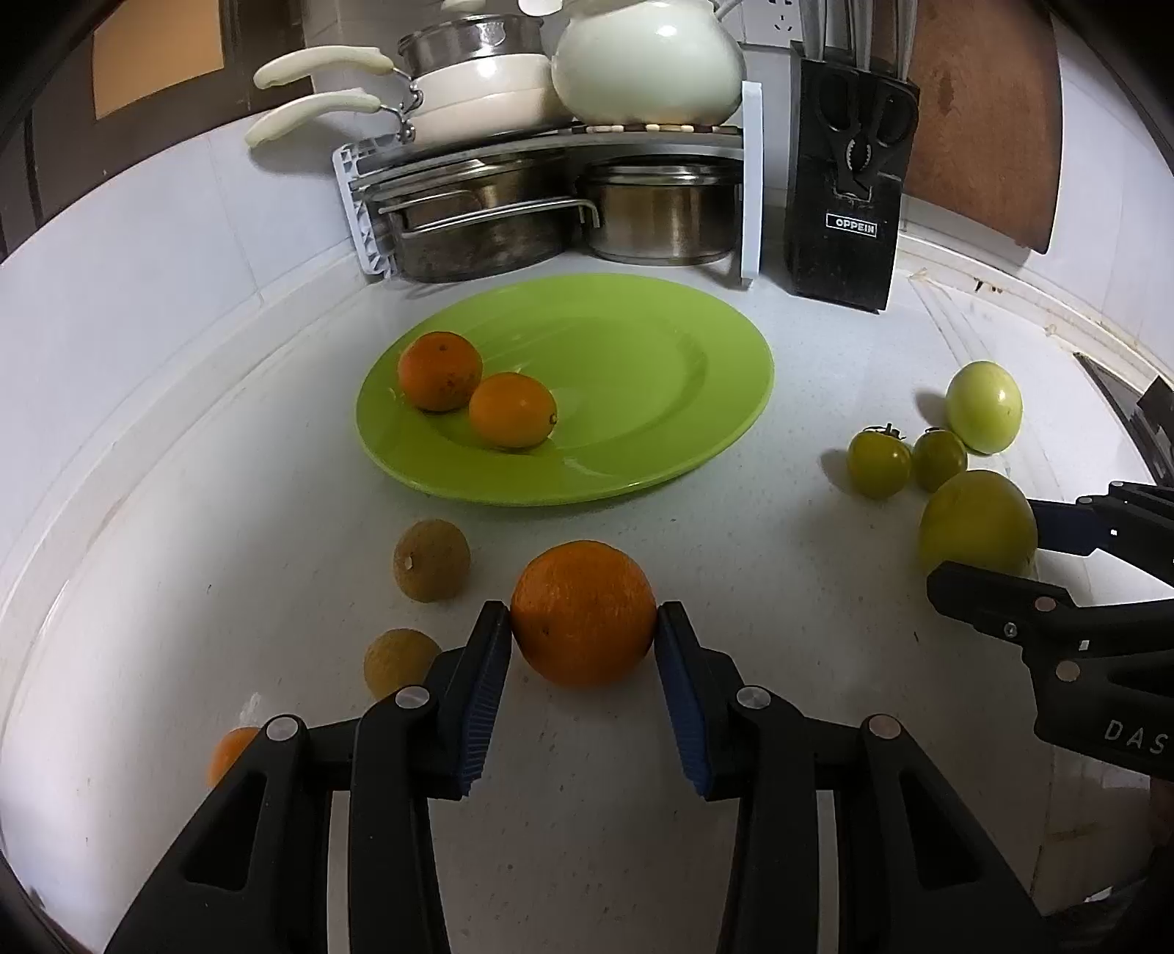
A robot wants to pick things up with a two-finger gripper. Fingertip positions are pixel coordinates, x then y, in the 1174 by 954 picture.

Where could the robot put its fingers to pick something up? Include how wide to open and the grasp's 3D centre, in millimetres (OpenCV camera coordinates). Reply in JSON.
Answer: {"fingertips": [[389, 583], [496, 569]], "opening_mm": 42, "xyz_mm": [-50, 28, 153]}

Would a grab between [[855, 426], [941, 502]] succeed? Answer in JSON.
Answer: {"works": false, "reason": "slips"}

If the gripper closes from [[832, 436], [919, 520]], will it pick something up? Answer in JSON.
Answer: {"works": true}

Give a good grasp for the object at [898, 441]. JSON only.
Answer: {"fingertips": [[826, 427], [922, 534]]}

